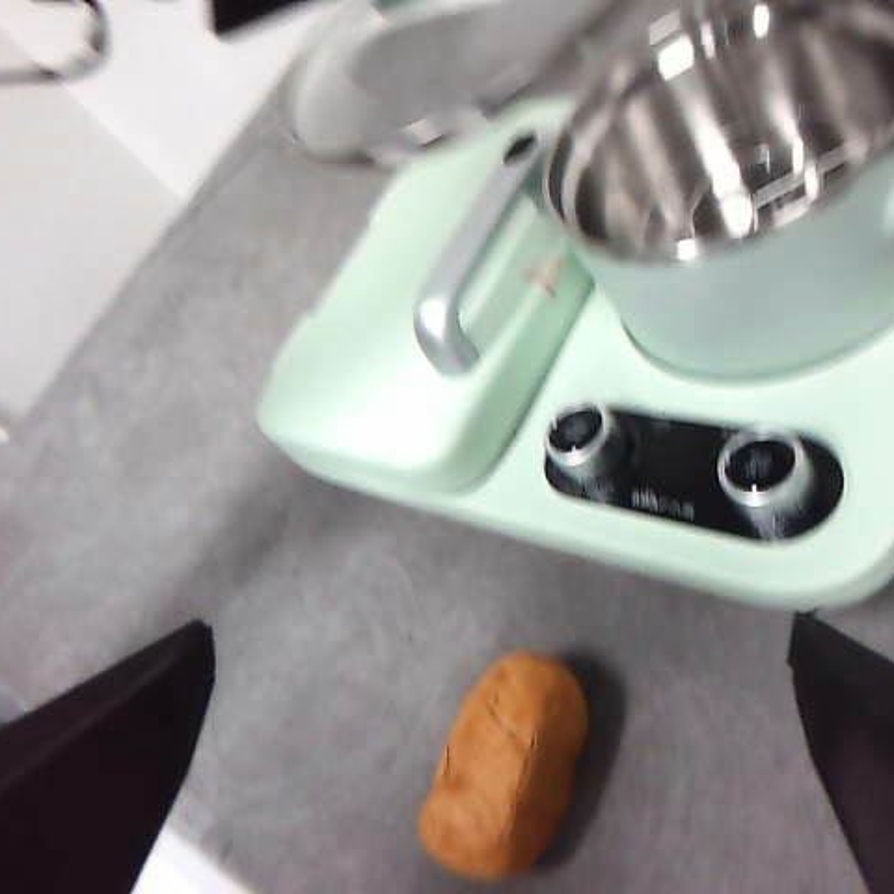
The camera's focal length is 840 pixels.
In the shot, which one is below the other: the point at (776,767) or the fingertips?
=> the point at (776,767)
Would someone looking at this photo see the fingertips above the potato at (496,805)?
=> yes
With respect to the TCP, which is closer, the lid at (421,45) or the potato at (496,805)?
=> potato
